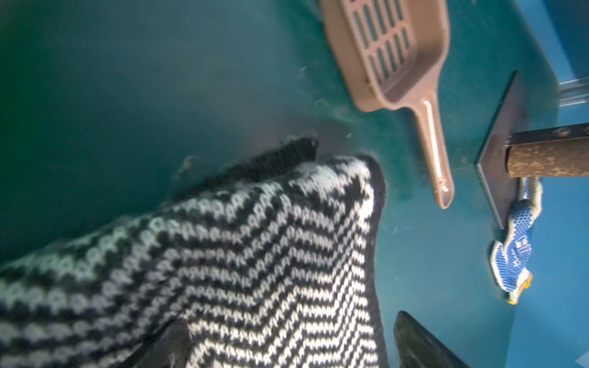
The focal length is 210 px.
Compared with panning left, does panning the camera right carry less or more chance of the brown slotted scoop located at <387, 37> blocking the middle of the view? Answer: more
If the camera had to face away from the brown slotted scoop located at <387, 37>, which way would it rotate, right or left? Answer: left
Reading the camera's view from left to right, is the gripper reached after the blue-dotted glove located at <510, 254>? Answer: no
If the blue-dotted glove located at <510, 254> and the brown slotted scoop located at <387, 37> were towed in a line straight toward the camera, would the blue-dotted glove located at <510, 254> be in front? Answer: no
